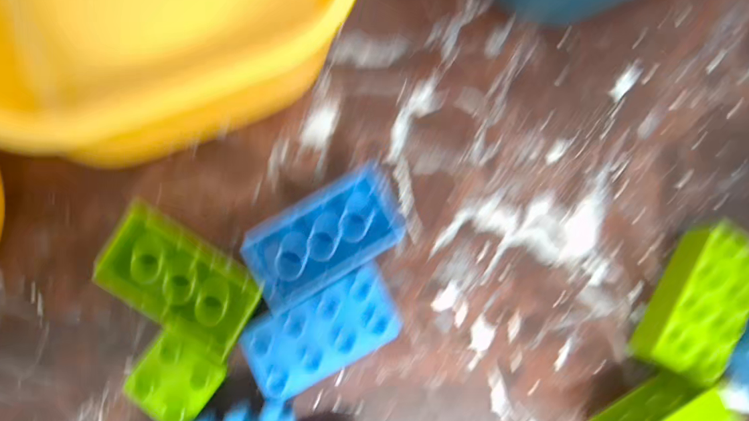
False or true: from the camera, it is false that the green brick @ <157, 266> is left of the blue brick @ <345, 225>? Answer: false
If you cut the photo in half but wanted to keep the green brick @ <157, 266>, which half would you throw away, left or right? Answer: right
